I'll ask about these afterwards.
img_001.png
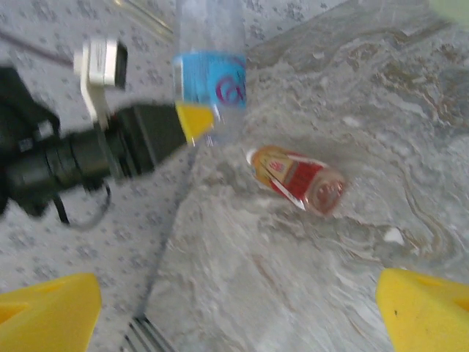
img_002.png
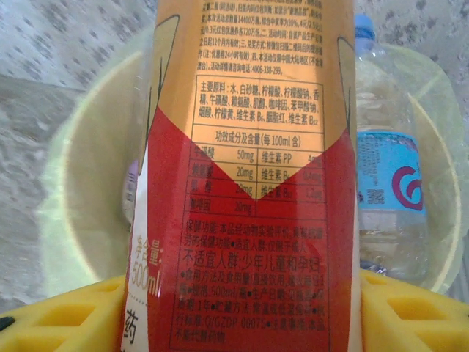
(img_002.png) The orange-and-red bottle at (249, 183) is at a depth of 6.2 centimetres.
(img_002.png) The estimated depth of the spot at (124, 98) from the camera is 23.3 centimetres.
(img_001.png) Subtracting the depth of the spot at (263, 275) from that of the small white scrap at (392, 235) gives -12.4 centimetres.
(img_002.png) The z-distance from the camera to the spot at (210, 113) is 6.5 centimetres.
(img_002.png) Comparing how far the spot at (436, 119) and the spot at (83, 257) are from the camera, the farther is the spot at (436, 119).
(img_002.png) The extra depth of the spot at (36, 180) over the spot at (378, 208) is 33.7 centimetres.
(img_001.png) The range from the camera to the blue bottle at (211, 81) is 26.3 centimetres.
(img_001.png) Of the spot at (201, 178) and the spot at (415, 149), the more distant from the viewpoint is the spot at (201, 178).
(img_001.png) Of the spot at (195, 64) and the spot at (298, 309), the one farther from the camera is the spot at (298, 309).
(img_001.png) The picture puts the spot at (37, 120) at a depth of 25.6 centimetres.
